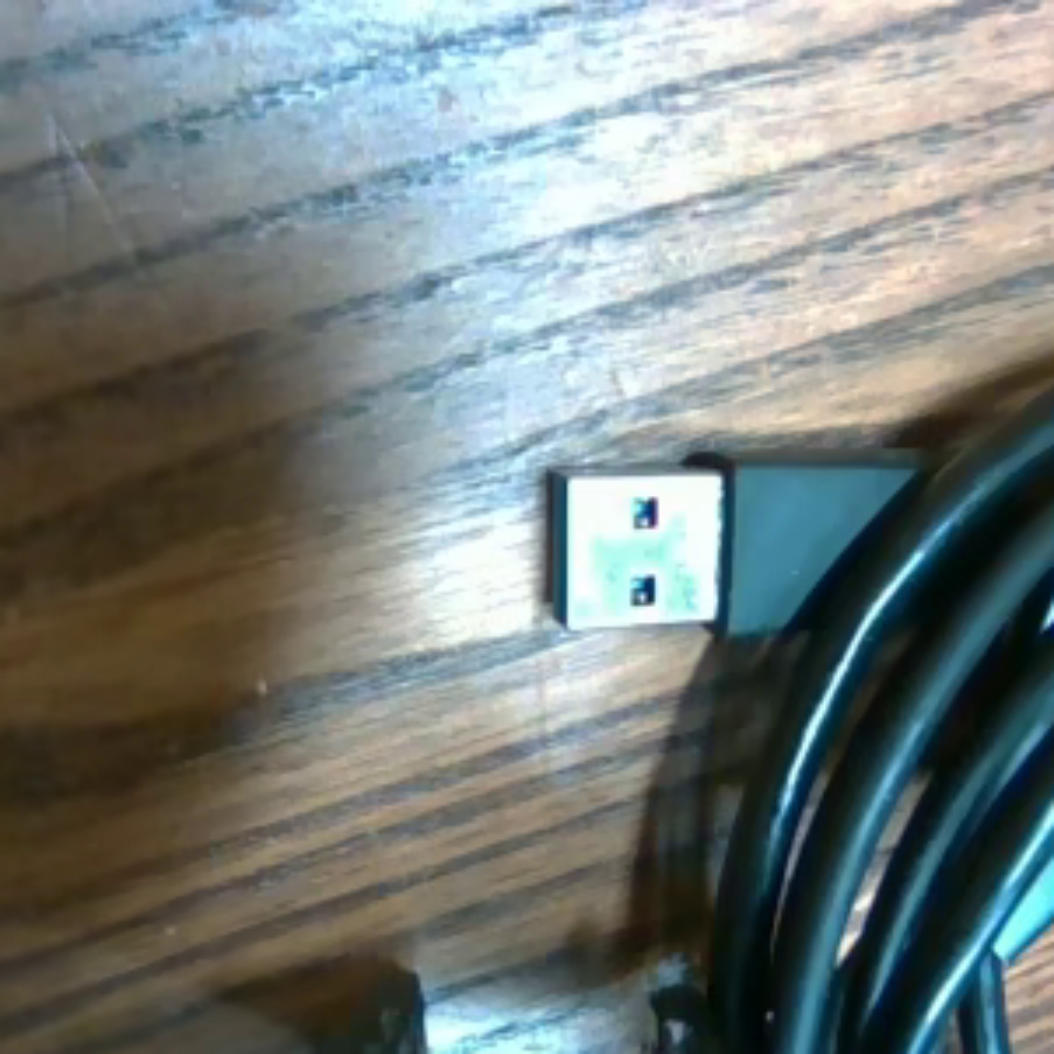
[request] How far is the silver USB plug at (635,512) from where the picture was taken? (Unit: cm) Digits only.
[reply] 9.0
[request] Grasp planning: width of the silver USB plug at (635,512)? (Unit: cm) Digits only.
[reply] 1.4
